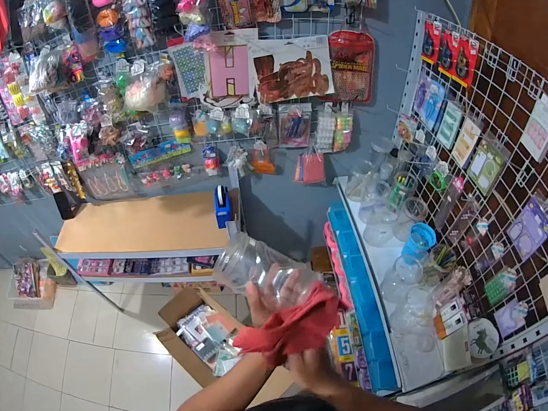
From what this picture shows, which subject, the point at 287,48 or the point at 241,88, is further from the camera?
the point at 241,88

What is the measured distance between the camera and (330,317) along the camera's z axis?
1.268 feet

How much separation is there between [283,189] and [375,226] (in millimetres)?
445

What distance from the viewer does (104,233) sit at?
110.5 cm

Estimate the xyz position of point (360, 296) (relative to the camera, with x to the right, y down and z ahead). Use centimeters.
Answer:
(32.9, 33.8, 96.2)

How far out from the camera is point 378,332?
0.835m

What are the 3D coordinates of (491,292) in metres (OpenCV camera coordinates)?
(0.629, 0.247, 0.578)

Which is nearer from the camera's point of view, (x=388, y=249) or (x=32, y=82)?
(x=32, y=82)

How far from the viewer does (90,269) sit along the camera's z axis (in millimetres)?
1117

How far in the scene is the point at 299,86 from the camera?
2.728ft

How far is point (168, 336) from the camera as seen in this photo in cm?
84.9

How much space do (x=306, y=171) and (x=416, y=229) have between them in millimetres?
480

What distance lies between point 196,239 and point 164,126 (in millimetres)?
512

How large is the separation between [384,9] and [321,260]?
1344 millimetres

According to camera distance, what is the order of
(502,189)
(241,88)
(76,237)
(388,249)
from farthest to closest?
(76,237)
(388,249)
(241,88)
(502,189)

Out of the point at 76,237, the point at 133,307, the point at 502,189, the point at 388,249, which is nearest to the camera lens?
the point at 502,189

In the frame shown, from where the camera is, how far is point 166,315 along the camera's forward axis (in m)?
0.906

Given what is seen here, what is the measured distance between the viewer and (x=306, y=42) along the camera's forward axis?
732 mm

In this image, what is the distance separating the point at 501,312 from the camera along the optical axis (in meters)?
0.513

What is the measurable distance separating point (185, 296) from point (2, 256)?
1864 mm

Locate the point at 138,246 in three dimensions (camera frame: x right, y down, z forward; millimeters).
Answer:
(-614, 189, 1147)

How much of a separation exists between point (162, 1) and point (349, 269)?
1.143 meters

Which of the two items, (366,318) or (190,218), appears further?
(190,218)
